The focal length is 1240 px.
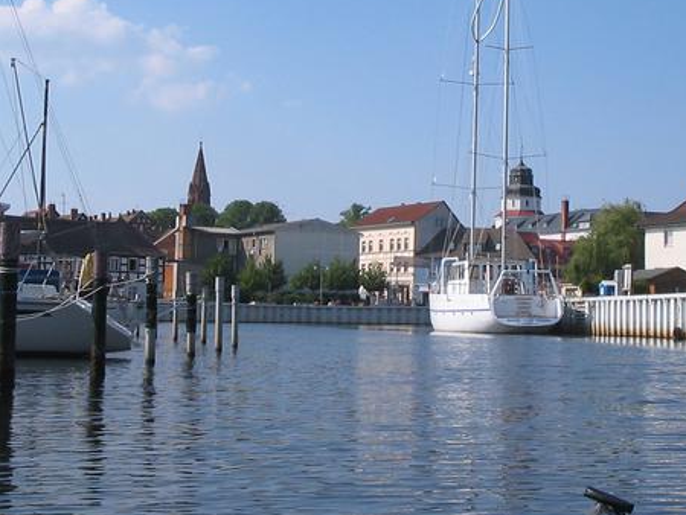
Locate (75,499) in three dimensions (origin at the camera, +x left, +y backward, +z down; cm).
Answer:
(248, -1179, 223)

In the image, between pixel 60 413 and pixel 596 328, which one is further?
pixel 596 328

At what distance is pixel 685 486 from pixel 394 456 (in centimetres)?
380

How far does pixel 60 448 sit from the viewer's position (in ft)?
51.0

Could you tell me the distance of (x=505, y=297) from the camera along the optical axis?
7581cm

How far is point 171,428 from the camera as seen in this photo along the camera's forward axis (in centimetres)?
1811

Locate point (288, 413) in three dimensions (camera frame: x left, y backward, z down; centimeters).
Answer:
(90, -2101, 260)

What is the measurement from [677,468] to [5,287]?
12.9 meters

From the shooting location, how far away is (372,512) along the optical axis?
36.8 feet

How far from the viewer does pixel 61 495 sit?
39.2 ft

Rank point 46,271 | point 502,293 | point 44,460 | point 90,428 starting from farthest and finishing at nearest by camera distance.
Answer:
point 502,293
point 46,271
point 90,428
point 44,460

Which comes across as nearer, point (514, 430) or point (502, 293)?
point (514, 430)

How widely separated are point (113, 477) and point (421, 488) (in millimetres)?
3207

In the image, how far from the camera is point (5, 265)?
73.5 feet

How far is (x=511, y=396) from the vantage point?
25766 mm

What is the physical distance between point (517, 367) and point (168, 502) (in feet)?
92.0

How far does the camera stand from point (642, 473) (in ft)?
45.6

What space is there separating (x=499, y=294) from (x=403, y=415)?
55793mm

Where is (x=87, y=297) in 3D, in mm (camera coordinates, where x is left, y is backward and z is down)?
(7287, -35876, 1135)

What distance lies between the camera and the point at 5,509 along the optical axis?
11.2m

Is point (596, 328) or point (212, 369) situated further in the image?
point (596, 328)

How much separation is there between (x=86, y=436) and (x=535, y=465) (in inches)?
243

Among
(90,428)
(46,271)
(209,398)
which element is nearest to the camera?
(90,428)
